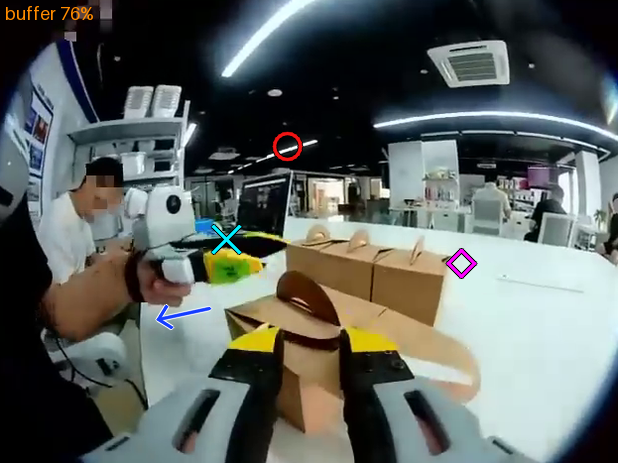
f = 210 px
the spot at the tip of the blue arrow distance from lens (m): 0.246
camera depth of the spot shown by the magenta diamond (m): 0.450
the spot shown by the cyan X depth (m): 0.216
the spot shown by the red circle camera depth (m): 4.920
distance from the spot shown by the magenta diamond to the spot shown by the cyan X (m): 0.558
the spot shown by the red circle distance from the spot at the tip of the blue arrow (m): 5.209
